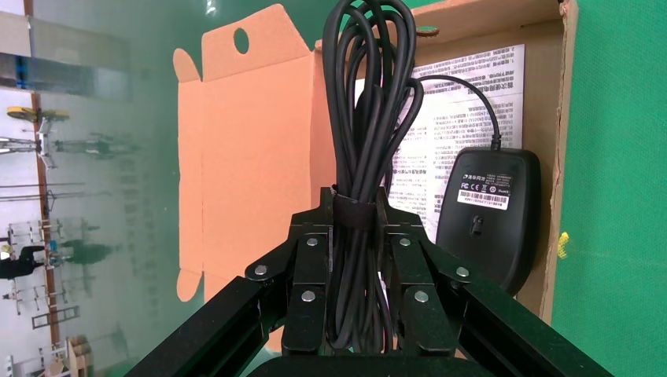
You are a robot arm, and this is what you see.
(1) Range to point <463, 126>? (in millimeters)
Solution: 236 mm or so.
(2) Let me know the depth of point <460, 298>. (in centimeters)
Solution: Looks like 10.4 cm.
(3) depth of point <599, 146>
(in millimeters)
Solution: The depth is 192 mm.
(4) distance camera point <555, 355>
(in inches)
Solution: Estimated at 3.1 in.
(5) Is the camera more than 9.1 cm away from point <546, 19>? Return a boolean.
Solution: true
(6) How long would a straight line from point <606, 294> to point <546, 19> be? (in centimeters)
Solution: About 16.3 cm.
